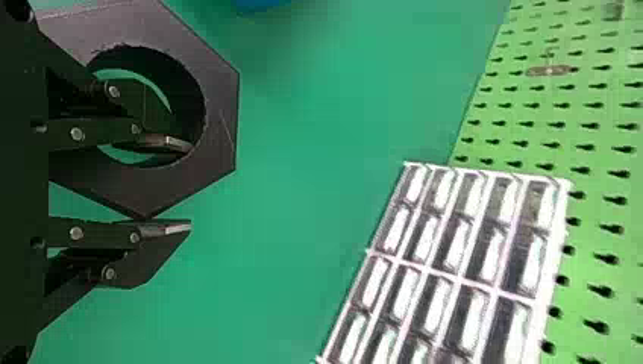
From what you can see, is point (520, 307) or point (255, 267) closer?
point (255, 267)

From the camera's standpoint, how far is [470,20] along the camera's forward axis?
2.221 feet

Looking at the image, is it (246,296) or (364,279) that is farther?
(364,279)

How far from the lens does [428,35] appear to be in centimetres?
53.7

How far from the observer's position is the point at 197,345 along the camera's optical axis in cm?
28.5

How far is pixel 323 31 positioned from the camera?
1.137ft

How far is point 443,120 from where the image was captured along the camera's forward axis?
2.094 feet

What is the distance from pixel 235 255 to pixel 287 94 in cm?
16.1

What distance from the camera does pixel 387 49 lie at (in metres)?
0.447

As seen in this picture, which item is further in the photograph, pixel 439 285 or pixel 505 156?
pixel 505 156

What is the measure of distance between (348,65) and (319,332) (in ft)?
1.105

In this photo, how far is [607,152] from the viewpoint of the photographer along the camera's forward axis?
1.786 feet

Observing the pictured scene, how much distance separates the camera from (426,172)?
19.90 inches

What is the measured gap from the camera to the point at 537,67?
2.331 feet

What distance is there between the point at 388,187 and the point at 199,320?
329 millimetres

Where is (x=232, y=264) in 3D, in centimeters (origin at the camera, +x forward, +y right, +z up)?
(30.1, -8.3, -7.3)

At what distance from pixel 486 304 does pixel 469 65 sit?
0.534 m

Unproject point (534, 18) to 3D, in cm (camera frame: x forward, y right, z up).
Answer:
(79.7, 52.0, 40.9)

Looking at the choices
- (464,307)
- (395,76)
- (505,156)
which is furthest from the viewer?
(505,156)

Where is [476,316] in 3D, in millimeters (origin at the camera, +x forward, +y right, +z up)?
(367, 174, -148)

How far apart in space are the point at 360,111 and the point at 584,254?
0.398 meters

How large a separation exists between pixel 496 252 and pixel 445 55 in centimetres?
38.2

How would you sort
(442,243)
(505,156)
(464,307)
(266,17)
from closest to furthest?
(266,17) → (464,307) → (442,243) → (505,156)
